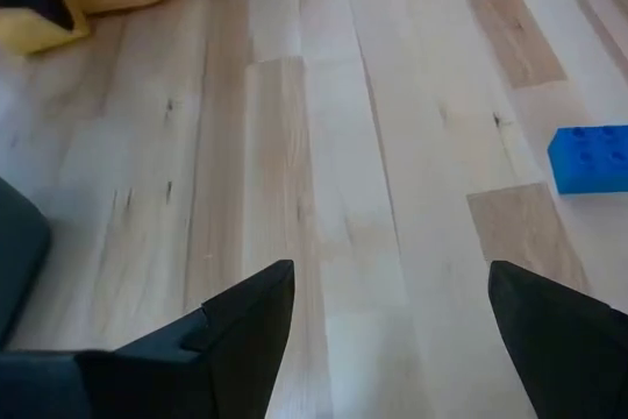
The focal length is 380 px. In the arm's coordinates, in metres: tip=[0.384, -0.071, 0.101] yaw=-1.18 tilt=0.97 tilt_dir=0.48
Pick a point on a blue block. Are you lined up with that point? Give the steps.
Blue block: at (623, 157)
Going straight down, the gripper lands at: (407, 355)
Error right in the image ≈ 0.120 m
Error up in the image ≈ 0.088 m
Image right, in the arm's axes = (cos(yaw), sin(yaw)) = (cos(-1.18), sin(-1.18)) = (0.381, -0.925)
Image up, in the arm's axes = (-sin(yaw), cos(yaw)) = (0.925, 0.381)
Move = error right × image right + error up × image up = 0.120 × (0.381, -0.925) + 0.088 × (0.925, 0.381) = (0.127, -0.077) m
New position = tip + move = (0.384, -0.071) + (0.127, -0.077) = (0.511, -0.148) m
Distance to move = √(0.127² + (-0.077)²) = 0.149 m
Lined up (within 0.02 m)? 0.149 ≥ 0.02, so no
